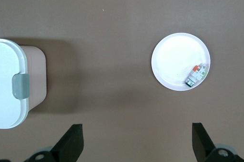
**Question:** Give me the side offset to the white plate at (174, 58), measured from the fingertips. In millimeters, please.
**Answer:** 95 millimeters right

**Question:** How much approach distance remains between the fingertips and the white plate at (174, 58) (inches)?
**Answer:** 17.2 inches

